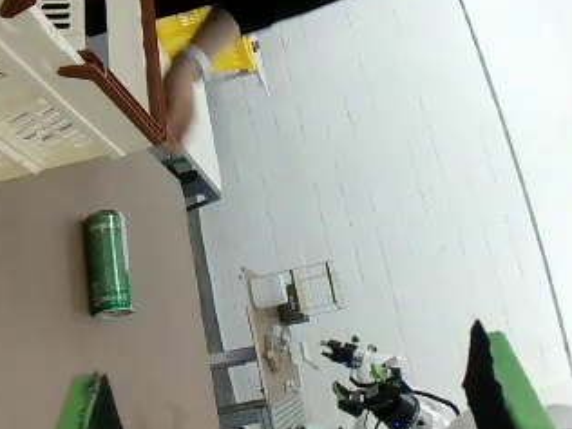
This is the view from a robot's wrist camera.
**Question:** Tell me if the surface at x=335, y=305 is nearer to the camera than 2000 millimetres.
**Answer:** no

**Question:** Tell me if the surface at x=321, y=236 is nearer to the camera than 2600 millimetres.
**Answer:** no

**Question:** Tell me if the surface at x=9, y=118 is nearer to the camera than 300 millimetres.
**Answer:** no

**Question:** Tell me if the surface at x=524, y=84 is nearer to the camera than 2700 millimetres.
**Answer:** no

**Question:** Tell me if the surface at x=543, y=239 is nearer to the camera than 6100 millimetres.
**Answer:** yes

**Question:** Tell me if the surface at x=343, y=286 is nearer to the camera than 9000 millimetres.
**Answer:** yes

